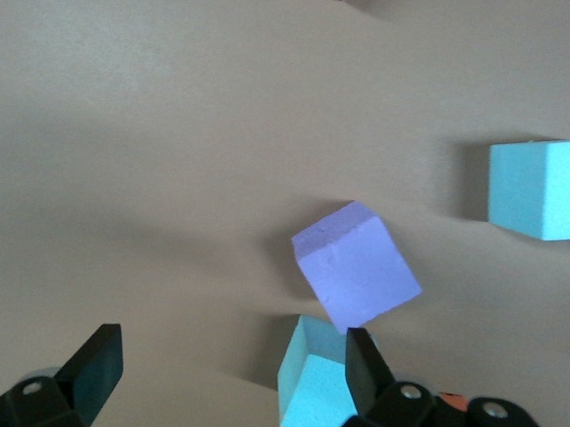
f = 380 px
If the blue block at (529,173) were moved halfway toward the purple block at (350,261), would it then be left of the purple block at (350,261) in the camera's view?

no

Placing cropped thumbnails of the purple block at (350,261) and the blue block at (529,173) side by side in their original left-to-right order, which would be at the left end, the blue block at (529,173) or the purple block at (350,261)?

the purple block

